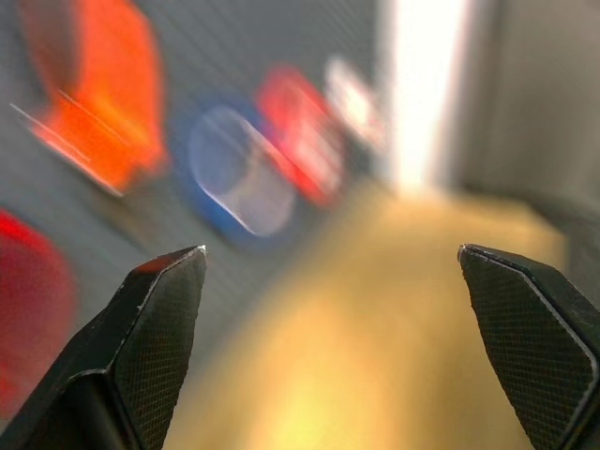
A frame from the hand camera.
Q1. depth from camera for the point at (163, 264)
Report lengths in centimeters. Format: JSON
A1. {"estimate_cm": 8.1}

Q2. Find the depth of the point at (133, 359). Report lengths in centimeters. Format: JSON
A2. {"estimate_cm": 6.3}

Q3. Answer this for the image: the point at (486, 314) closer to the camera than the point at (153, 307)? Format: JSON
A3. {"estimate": false}

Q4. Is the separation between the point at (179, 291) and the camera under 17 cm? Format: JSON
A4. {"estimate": true}

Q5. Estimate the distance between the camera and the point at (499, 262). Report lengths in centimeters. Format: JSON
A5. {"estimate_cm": 8.6}

